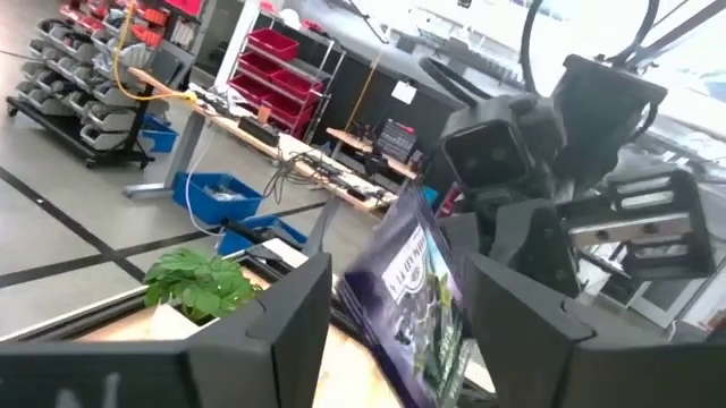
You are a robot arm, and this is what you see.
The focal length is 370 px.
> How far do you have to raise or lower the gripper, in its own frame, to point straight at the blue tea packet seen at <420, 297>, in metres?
down 0.025 m
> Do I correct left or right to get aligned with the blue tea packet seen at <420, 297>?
right
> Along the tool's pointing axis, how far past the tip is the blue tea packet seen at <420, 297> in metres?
approx. 0.023 m
